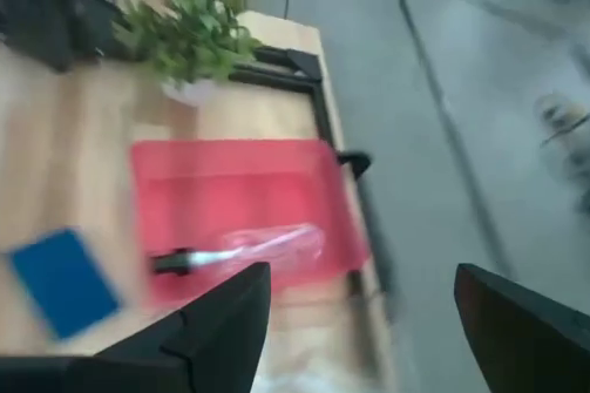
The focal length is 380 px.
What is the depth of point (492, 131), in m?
2.64
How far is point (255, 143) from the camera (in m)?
0.52
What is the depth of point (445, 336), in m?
1.63
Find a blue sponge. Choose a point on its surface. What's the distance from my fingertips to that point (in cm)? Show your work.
Where the fingertips would meet: pixel (364, 278), depth ≈ 10.9 cm
Blue sponge: pixel (58, 270), depth ≈ 38.4 cm
Forward = object depth - fingertip depth = 38.4 - 10.9 = 27.5 cm
Right of the fingertips ≈ -28.6 cm
Down from the fingertips ≈ 3.9 cm
Total distance = √(forward² + right² + down²) = √(27.5² + (-28.6)² + 3.9²) = 39.9 cm
